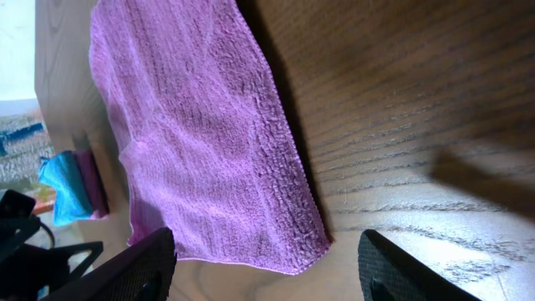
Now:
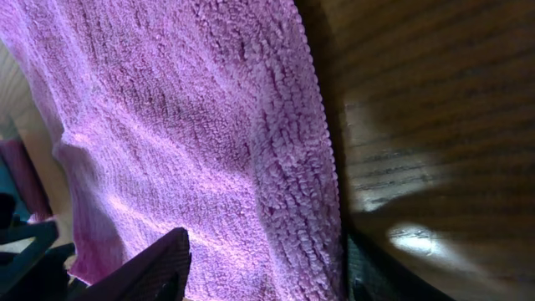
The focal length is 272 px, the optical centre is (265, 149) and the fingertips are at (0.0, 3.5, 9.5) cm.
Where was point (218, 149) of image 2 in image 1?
[232, 146]
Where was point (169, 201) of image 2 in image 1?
[201, 185]
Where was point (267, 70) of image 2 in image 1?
[253, 98]
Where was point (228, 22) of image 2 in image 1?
[236, 73]
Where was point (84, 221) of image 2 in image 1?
[138, 210]
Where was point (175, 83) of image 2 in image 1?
[208, 105]
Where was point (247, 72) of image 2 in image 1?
[245, 99]
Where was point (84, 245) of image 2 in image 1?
[138, 228]
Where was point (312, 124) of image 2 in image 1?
[278, 126]
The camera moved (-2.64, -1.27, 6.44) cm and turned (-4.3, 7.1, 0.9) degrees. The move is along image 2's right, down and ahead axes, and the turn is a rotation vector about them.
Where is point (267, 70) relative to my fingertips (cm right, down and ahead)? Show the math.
Same point in image 1: (253, 98)
Lens distortion: small
Corrected for the turn = (253, 98) rotated by (4.3, -7.1, -0.9) degrees = (217, 76)
Parallax in x = 217 − 267 = -50 px
Pixels from centre = 217 − 265 = -48 px
Depth = (focal length × move right − pixels from centre × move ahead) / parallax = (272 × (-2.64) − (-48) × 6.44) / (-50) = (-718.08 − (-309.12)) / (-50) = -408.96 / (-50) = 8.2 cm
Right of the camera = (x − centre x) × depth / focal length = (267 − 265) × 8.2 / 272 = 0.1 cm
Down from the camera = (y − centre y) × depth / focal length = (70 − 149) × 8.2 / 272 = -2.4 cm
From the fingertips = (right, down, depth) − fingertips = (0.1, -2.4, 8.2) − (0.0, 3.5, 9.5) = (0.1, -5.9, -1.3) cm
Would closing now pinch that exact spot? no
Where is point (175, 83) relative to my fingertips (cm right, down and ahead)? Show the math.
Same point in image 1: (208, 105)
Lens distortion: small
Corrected for the turn = (208, 105) rotated by (4.3, -7.1, -0.9) degrees = (170, 83)
Parallax in x = 170 − 175 = -5 px, too small to triangulate
Depth by eye ≈ 12.0 cm
Right of the camera = (x − centre x) × depth / focal length = (175 − 265) × 12.0 / 272 = -4.0 cm
Down from the camera = (y − centre y) × depth / focal length = (83 − 149) × 12.0 / 272 = -2.9 cm
From the fingertips = (right, down, depth) − fingertips = (-4.0, -2.9, 12.0) − (0.0, 3.5, 9.5) = (-4.0, -6.4, 2.5) cm
Would closing now pinch that exact spot? no
